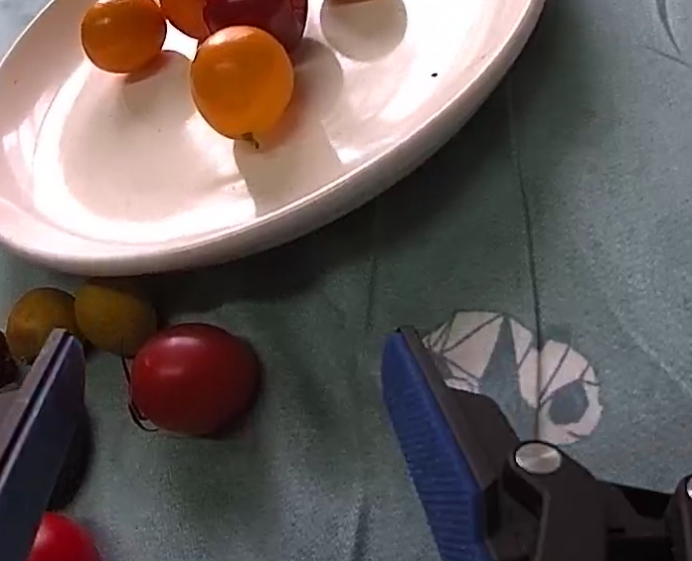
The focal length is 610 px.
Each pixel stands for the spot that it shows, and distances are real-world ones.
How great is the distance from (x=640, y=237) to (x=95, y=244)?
0.500 ft

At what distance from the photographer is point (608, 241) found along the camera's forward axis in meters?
0.141

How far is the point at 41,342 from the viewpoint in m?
0.175

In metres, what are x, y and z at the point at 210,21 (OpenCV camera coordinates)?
(-0.050, -0.098, 0.212)

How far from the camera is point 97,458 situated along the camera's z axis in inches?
6.44

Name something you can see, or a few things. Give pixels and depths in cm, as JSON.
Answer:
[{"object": "oval white plate", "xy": [87, 175], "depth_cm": 22.6}]

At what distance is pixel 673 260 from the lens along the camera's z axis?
13.1 centimetres

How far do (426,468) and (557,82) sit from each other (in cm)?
12.5

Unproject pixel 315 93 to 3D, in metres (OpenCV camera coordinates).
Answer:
(-0.010, -0.065, 0.208)

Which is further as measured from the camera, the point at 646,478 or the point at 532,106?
the point at 532,106

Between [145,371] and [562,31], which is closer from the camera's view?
[145,371]

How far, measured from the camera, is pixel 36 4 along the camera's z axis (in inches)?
13.96

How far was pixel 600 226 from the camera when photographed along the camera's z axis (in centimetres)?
14.4

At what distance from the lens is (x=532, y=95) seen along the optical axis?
0.172 metres

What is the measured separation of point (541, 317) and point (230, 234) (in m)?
0.077

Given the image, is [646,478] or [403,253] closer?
[646,478]

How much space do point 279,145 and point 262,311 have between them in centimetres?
6.1

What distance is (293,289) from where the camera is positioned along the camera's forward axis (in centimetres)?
17.2
